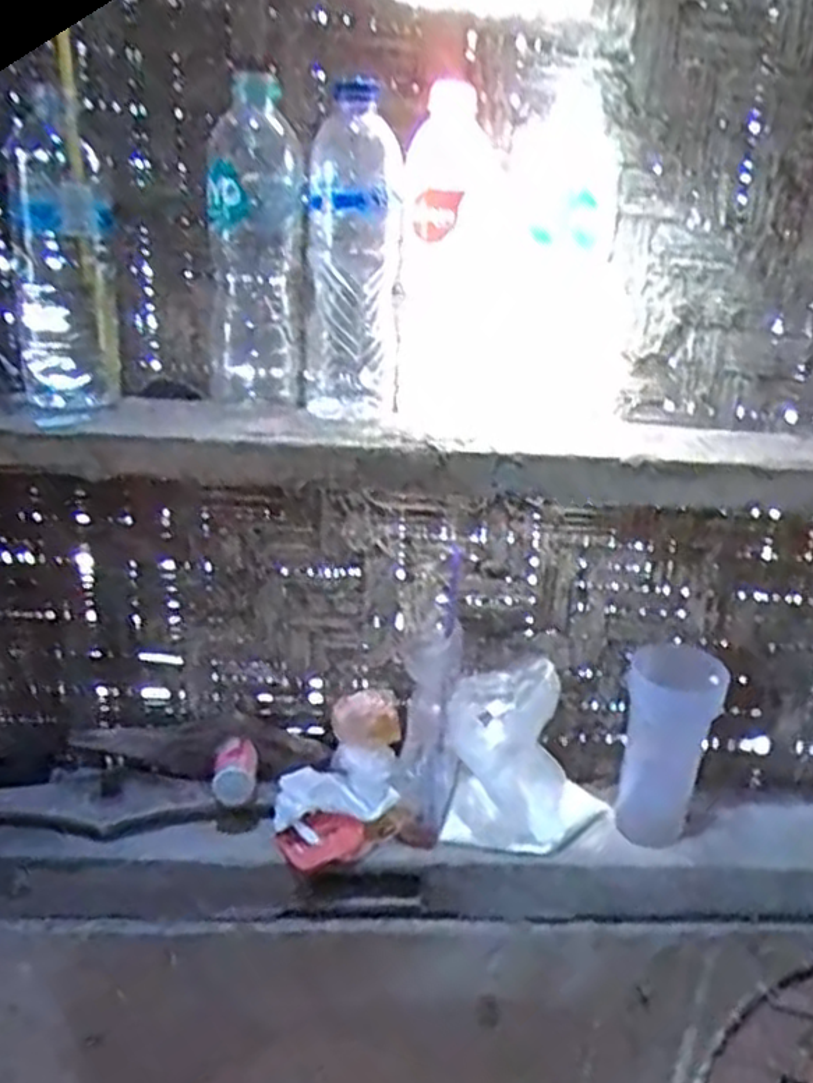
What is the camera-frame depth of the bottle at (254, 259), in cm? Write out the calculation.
Edge pixels: (254, 70), (254, 405)
Real size across the view ≈ 23.9 cm
Size in pixels = 405 − 70 = 335 px
Focal length ≈ 920 px
Distance = focal length × real size ÷ size in pixels = 920 × 23.9 ÷ 335 = 65.6 cm
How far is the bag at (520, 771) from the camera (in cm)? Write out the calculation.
Edge pixels: (534, 658), (533, 854)
Real size across the view ≈ 17.1 cm
Size in pixels = √((534 − 533)² + (854 − 658)²) = 196 px
Distance = focal length × real size ÷ size in pixels = 920 × 17.1 ÷ 196 = 80.3 cm
